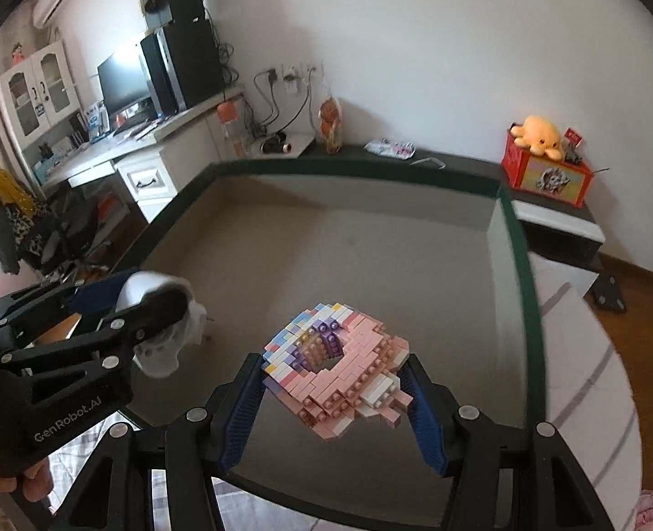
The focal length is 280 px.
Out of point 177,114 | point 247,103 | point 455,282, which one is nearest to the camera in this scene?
point 455,282

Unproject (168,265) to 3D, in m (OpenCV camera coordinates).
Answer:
(-0.142, -0.002, 0.224)

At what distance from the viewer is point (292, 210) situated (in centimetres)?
26.8

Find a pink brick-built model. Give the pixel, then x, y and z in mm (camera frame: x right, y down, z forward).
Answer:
[336, 369], at (3, 37, 95)

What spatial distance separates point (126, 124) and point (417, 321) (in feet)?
5.55

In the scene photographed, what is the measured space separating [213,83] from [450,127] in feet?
3.12

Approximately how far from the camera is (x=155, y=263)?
0.691ft

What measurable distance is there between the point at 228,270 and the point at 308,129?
107.3 cm

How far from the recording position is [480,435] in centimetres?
5.9

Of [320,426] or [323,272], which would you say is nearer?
[320,426]

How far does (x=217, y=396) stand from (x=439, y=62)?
3.681 ft

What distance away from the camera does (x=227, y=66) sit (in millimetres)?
953

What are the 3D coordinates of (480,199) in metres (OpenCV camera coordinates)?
(0.127, -0.057, 0.205)

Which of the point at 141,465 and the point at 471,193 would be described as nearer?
the point at 141,465

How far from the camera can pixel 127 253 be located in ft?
0.60

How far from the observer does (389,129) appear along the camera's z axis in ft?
3.36

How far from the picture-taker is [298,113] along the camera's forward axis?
107.2 centimetres

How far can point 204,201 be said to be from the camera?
0.26m
